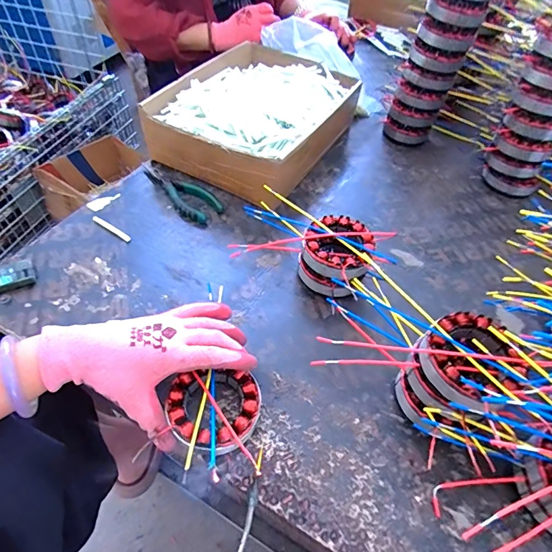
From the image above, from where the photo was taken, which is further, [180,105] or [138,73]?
[138,73]

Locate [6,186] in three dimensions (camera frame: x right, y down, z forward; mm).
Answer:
(-678, -225, 989)

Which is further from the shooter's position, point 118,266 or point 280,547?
point 280,547

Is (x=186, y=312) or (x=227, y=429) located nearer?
(x=227, y=429)

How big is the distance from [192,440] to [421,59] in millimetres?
651

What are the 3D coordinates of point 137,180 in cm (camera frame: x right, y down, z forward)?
(-21.2, -14.6, 60.2)

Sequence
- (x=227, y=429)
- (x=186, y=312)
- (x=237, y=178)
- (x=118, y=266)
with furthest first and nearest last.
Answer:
(x=237, y=178) → (x=118, y=266) → (x=186, y=312) → (x=227, y=429)

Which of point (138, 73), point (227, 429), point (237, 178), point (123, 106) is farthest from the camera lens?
point (123, 106)

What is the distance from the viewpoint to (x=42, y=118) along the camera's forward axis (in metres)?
1.064

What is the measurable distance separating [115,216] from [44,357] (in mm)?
285

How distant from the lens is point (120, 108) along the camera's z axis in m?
1.269

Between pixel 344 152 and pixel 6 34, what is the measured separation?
1.206 metres

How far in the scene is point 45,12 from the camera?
1.189 metres

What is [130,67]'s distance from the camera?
3.366ft

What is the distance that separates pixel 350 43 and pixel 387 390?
826 mm

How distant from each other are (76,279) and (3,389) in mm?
188

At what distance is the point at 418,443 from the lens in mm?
383

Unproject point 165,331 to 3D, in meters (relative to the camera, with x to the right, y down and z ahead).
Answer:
(-0.100, 0.050, 0.354)

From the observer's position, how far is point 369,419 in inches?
15.57

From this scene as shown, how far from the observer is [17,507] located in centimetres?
33.9

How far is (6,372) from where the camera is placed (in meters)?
0.312

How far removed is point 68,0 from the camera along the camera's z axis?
1108 millimetres

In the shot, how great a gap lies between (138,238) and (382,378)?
35.6cm
